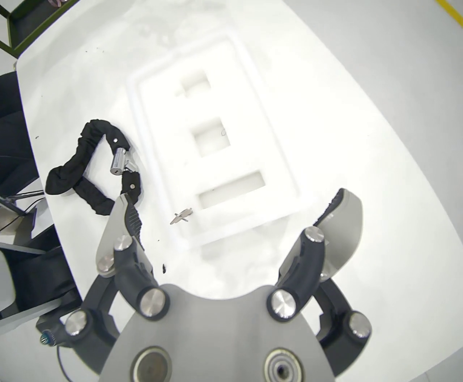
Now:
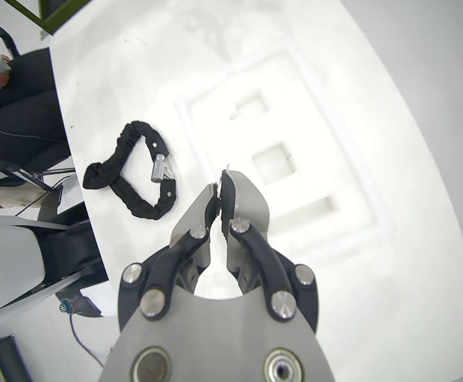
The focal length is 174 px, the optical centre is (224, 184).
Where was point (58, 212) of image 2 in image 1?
[33, 236]
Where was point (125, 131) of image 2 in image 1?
[85, 131]
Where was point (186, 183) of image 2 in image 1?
[151, 175]
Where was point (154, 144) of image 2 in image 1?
[115, 140]
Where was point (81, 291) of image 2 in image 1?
[62, 318]
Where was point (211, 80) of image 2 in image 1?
[167, 74]
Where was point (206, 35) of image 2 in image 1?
[159, 36]
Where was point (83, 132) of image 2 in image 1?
[47, 141]
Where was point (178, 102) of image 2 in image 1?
[137, 98]
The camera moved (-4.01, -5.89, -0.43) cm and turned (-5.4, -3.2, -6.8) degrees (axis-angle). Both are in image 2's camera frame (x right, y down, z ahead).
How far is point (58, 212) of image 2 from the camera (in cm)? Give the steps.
Same point in image 1: (33, 236)
Lens distortion: too large to triangulate
Depth ≈ 66.7 cm
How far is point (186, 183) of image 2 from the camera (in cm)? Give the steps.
Same point in image 1: (151, 175)
Lens distortion: small
Without the rotation = (151, 175) rotated by (5.4, 3.2, 6.8) degrees = (164, 151)
Disparity in y = 151 − 183 = -32 px
Pixels from centre = 151 − 184 = -33 px
Depth = (focal length × move down − pixels from centre × move ahead) / disparity = (174 × (-5.89) − (-33) × (-0.43)) / (-32) = (-1024.86 − 14.19) / (-32) = -1039.05 / (-32) = 32.5 cm
